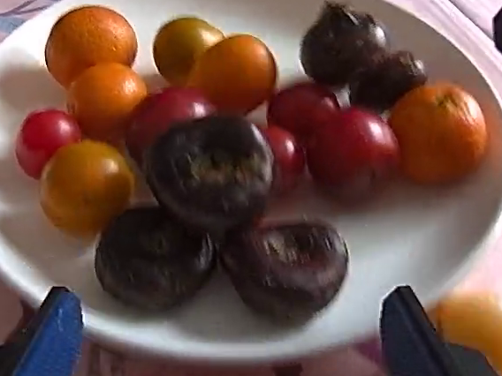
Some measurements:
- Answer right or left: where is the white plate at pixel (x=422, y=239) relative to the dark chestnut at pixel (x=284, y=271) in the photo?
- Right
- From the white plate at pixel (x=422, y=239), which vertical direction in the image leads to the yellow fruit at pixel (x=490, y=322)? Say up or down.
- Down
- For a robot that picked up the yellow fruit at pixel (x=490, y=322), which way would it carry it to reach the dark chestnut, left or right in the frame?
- Left
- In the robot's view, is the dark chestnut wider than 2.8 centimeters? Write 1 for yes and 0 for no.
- 1
